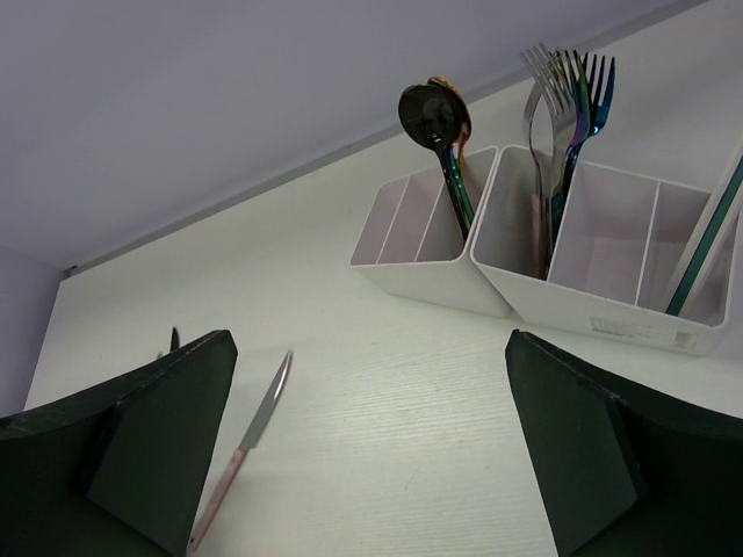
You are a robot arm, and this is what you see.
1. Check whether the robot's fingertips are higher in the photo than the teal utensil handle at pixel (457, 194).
no
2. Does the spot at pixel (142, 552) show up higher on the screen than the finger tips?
no
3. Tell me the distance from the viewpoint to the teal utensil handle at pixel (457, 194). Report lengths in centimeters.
36.7 cm
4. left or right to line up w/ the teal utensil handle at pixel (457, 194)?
right
